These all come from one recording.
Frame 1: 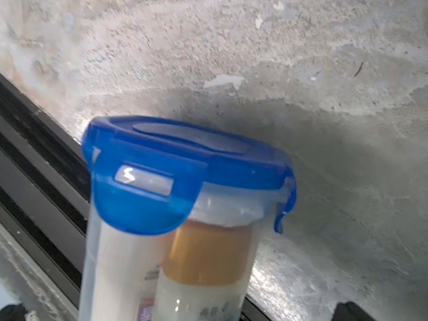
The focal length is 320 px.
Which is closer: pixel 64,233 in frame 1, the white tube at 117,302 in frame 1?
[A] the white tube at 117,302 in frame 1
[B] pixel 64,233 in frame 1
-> [A]
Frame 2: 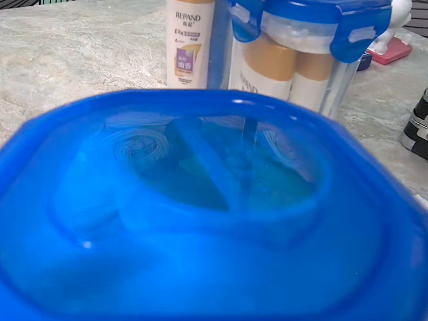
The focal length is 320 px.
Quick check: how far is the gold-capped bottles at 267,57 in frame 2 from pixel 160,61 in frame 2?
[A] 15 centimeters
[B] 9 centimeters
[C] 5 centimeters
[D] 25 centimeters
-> [D]
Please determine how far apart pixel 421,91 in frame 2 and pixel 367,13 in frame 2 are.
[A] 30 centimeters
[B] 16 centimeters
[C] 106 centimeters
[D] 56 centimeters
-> [A]
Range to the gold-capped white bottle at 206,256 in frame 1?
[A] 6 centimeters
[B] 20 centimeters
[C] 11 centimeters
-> [C]
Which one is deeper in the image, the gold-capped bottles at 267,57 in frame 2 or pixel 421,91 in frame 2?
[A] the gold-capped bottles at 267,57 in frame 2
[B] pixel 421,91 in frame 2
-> [B]
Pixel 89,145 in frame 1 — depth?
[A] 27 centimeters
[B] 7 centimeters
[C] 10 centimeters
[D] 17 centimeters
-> [C]
